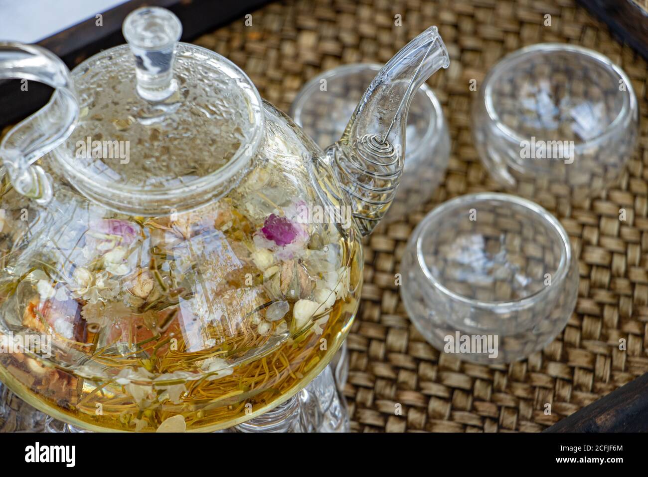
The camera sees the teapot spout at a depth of 46.3 centimeters.
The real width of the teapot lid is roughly 6.2 centimeters.
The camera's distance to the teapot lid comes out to 40.9 centimeters.
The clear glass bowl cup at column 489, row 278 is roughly 7.7 centimeters across.
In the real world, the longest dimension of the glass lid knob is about 2.9 centimeters.
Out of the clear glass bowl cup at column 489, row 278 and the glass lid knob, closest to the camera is the glass lid knob.
